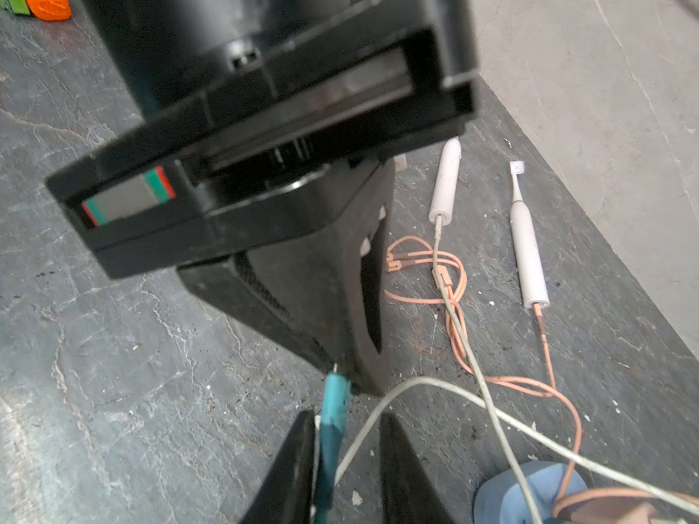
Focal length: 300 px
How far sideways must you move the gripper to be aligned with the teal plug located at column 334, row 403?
left: 6 millimeters
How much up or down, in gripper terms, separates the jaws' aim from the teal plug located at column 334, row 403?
up: 13 millimeters
